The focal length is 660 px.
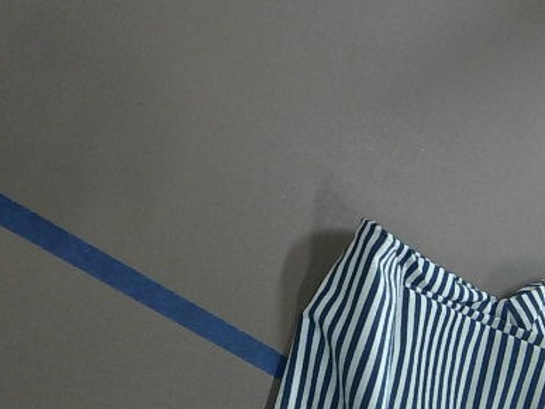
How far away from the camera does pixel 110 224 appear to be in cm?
26.7

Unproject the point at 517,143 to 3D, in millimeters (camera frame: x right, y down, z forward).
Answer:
(143, -36, 375)

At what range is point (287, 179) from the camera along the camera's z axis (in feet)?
1.002

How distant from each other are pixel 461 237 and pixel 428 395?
3.27 inches

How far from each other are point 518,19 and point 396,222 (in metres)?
0.162

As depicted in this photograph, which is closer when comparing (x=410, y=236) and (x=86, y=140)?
(x=86, y=140)

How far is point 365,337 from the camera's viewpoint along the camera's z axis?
287mm

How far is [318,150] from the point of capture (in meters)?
0.315

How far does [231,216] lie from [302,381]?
7.8 cm

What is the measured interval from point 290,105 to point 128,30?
0.082 metres

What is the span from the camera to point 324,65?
0.322m

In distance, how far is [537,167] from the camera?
1.244ft

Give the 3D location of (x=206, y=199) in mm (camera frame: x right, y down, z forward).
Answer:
(-29, -2, 286)

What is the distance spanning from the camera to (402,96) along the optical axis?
34.1cm

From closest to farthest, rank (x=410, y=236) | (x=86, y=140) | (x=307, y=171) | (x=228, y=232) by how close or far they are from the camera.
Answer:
(x=86, y=140), (x=228, y=232), (x=307, y=171), (x=410, y=236)

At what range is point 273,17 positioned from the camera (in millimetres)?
313

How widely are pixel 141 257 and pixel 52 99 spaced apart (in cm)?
7.2

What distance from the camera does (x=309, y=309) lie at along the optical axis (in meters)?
0.300

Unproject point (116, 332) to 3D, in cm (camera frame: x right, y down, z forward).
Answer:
(-6.1, 4.9, 26.3)

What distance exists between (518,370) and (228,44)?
0.221 metres

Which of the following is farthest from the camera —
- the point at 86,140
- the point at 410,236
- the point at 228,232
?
the point at 410,236

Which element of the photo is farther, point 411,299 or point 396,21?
point 396,21

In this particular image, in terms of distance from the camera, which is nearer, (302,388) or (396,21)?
(302,388)
